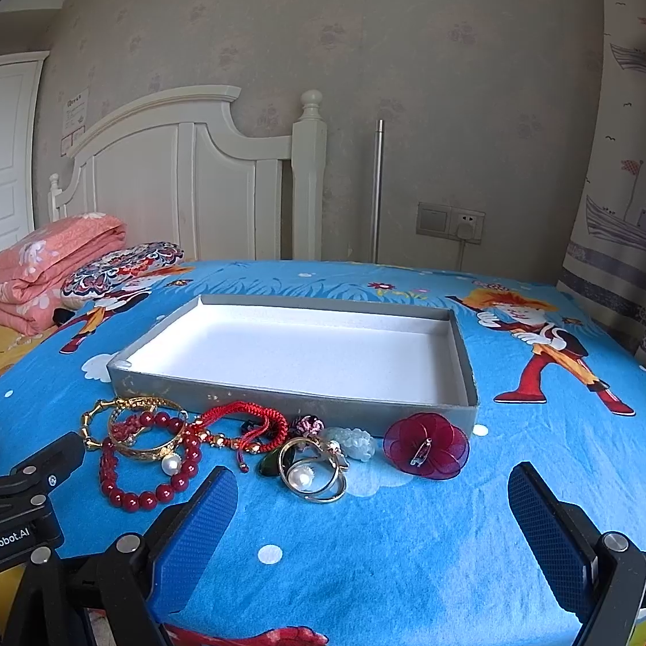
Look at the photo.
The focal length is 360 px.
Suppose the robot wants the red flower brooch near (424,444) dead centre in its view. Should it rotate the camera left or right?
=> right
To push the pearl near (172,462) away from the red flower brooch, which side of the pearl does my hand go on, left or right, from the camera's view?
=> right
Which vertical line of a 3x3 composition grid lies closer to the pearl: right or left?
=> left
